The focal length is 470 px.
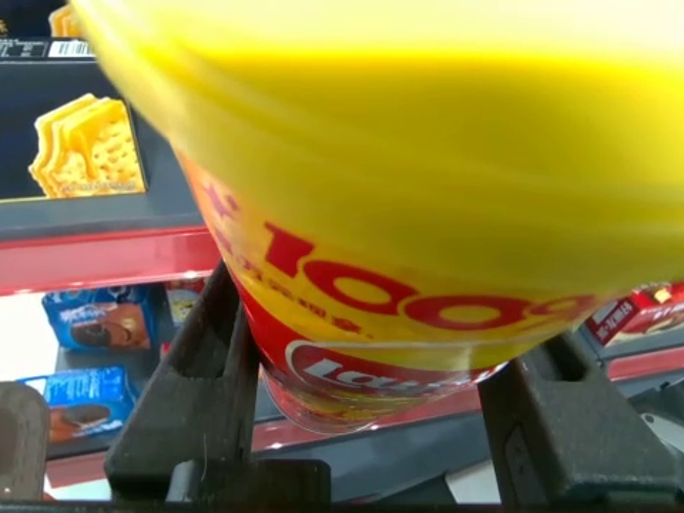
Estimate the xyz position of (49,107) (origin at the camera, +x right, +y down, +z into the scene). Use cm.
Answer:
(-17.8, -9.1, 27.5)

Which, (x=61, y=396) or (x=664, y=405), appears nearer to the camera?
(x=664, y=405)

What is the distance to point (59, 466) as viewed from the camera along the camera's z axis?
561 mm

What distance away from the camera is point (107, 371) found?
21.88 inches

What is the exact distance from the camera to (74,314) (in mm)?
612

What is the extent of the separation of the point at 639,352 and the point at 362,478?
54.6 centimetres

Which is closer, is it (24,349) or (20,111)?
(20,111)

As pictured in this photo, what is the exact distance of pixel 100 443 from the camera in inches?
22.79

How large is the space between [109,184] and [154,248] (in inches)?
2.22

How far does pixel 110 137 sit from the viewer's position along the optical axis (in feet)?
0.986

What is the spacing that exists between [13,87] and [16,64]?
0.048 feet

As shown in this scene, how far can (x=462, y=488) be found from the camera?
1.121 ft

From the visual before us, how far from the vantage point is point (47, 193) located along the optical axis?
31.7 cm

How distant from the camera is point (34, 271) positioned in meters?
0.308

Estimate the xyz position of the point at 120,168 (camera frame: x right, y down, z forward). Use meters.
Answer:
(-0.156, -0.062, 0.320)

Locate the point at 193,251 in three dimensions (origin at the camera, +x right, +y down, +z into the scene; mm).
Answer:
(-108, -4, 334)

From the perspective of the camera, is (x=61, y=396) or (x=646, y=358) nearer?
(x=61, y=396)

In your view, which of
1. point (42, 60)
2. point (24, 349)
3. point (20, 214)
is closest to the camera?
point (42, 60)

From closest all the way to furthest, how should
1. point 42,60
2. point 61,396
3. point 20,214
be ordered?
point 42,60, point 20,214, point 61,396

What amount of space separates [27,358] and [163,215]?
18.42 inches

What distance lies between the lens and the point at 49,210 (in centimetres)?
31.5

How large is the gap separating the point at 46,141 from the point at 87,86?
50mm

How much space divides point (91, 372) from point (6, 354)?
0.607ft
